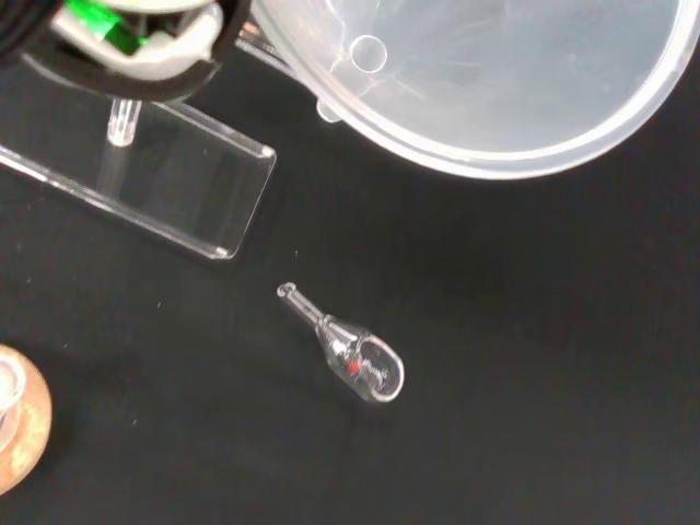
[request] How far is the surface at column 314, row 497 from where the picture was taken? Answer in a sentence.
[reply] The depth at the surface at column 314, row 497 is 42.0 centimeters.
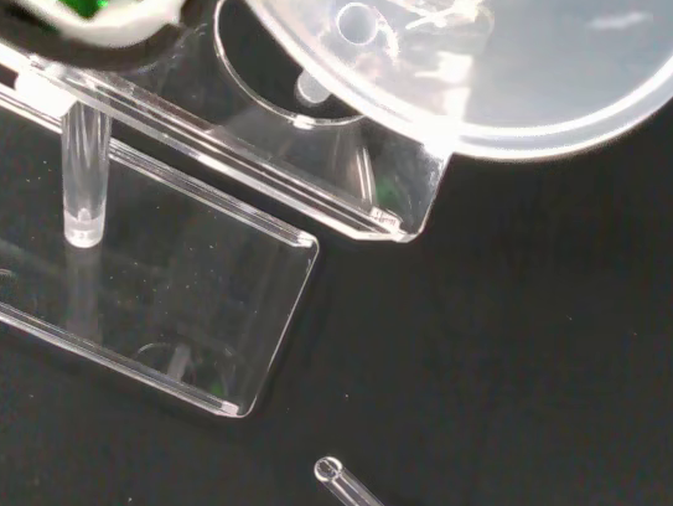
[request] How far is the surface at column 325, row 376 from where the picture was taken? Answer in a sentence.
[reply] The depth at the surface at column 325, row 376 is 35.6 centimeters.
